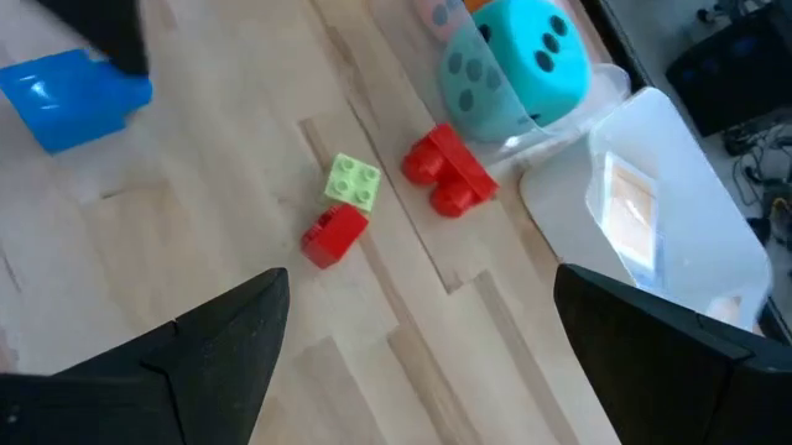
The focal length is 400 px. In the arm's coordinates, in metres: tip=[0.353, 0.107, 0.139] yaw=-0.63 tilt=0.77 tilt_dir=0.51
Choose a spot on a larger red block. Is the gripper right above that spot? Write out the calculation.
Larger red block: pixel (441, 162)
Where the gripper would land: (318, 324)
Error right in the picture ~ 0.077 m
Error up in the picture ~ 0.113 m
Picture right, in the arm's axes = (cos(yaw), sin(yaw)) = (cos(-0.63), sin(-0.63)) = (0.808, -0.589)
Picture up, in the arm's axes = (-sin(yaw), cos(yaw)) = (0.589, 0.808)
Move = error right * picture right + error up * picture up = 0.077 * (0.808, -0.589) + 0.113 * (0.589, 0.808) = (0.129, 0.046) m
Goal = tip + move = (0.353, 0.107) + (0.129, 0.046) = (0.482, 0.153) m
Distance to move = sqrt(0.129**2 + 0.046**2) = 0.137 m
Lined up (within 0.02 m)? 0.137 >= 0.02, so no
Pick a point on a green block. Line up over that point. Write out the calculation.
Green block: pixel (353, 181)
Where the gripper would land: (318, 324)
Error right in the picture ~ 0.013 m
Error up in the picture ~ 0.089 m
Picture right, in the arm's axes = (cos(yaw), sin(yaw)) = (cos(-0.63), sin(-0.63)) = (0.808, -0.589)
Picture up, in the arm's axes = (-sin(yaw), cos(yaw)) = (0.589, 0.808)
Move = error right * picture right + error up * picture up = 0.013 * (0.808, -0.589) + 0.089 * (0.589, 0.808) = (0.063, 0.064) m
Goal = tip + move = (0.353, 0.107) + (0.063, 0.064) = (0.416, 0.171) m
Distance to move = sqrt(0.063**2 + 0.064**2) = 0.090 m
Lined up before moving (within 0.02 m)? 0.090 >= 0.02, so no
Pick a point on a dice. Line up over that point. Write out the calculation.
Dice: pixel (499, 100)
Where the gripper would land: (318, 324)
Error right in the picture ~ 0.097 m
Error up in the picture ~ 0.141 m
Picture right, in the arm's axes = (cos(yaw), sin(yaw)) = (cos(-0.63), sin(-0.63)) = (0.808, -0.589)
Picture up, in the arm's axes = (-sin(yaw), cos(yaw)) = (0.589, 0.808)
Move = error right * picture right + error up * picture up = 0.097 * (0.808, -0.589) + 0.141 * (0.589, 0.808) = (0.161, 0.057) m
Goal = tip + move = (0.353, 0.107) + (0.161, 0.057) = (0.514, 0.164) m
Distance to move = sqrt(0.161**2 + 0.057**2) = 0.171 m
Lined up before moving (within 0.02 m)? 0.171 >= 0.02, so no
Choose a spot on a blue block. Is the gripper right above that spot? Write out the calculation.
Blue block: pixel (72, 97)
Where the gripper would land: (318, 324)
Error right in the picture ~ -0.133 m
Error up in the picture ~ 0.099 m
Picture right, in the arm's axes = (cos(yaw), sin(yaw)) = (cos(-0.63), sin(-0.63)) = (0.808, -0.589)
Picture up, in the arm's axes = (-sin(yaw), cos(yaw)) = (0.589, 0.808)
Move = error right * picture right + error up * picture up = -0.133 * (0.808, -0.589) + 0.099 * (0.589, 0.808) = (-0.049, 0.158) m
Goal = tip + move = (0.353, 0.107) + (-0.049, 0.158) = (0.304, 0.265) m
Distance to move = sqrt((-0.049)**2 + 0.158**2) = 0.165 m
Lined up (within 0.02 m)? 0.165 >= 0.02, so no
